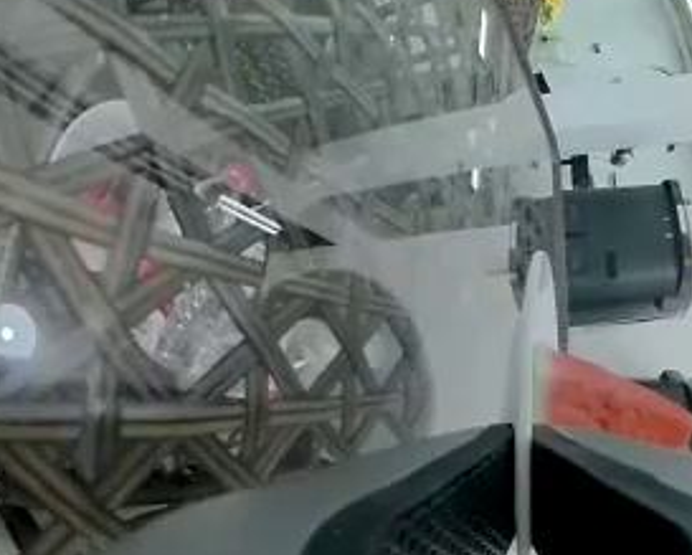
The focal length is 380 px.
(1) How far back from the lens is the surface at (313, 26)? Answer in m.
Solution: 0.14
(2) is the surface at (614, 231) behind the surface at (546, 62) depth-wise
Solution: nope
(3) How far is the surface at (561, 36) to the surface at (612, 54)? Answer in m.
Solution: 0.85
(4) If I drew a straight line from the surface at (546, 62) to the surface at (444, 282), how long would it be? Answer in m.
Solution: 5.91
